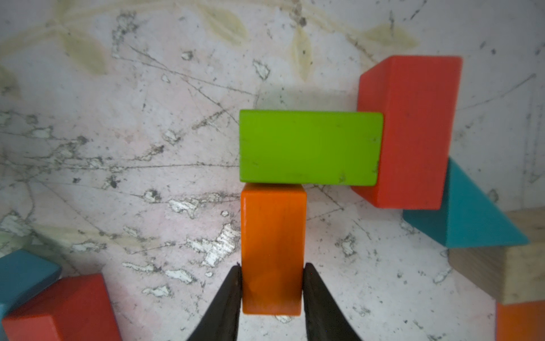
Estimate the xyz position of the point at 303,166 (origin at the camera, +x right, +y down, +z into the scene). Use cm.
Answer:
(1.4, -0.1, 8.3)

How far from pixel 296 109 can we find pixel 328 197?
0.05 m

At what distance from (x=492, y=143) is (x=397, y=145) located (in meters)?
0.08

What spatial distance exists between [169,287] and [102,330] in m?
0.05

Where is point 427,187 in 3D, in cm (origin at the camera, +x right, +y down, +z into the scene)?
(6.9, 0.8, 8.3)

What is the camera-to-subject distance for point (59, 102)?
109 millimetres

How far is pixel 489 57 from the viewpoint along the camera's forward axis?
0.10 meters

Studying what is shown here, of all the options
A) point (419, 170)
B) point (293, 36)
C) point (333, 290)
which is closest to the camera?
point (419, 170)

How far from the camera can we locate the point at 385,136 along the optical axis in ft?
0.27

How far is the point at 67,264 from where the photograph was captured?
0.12 meters

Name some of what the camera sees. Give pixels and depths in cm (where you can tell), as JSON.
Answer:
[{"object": "red block", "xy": [409, 133], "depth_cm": 8.0}, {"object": "green brick", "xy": [309, 148], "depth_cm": 8.2}, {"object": "plain-wood brick", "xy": [516, 271]}, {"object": "orange block", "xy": [272, 236], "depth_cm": 8.8}, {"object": "teal triangle", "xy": [468, 218], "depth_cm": 8.5}]

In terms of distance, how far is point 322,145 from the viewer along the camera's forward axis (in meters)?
0.08

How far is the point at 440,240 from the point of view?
9.1 cm

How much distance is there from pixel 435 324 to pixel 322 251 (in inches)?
3.62

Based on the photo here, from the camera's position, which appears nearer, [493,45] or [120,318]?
[493,45]

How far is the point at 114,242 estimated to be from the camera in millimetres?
123

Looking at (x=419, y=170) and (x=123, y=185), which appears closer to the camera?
(x=419, y=170)

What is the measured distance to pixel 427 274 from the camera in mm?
123
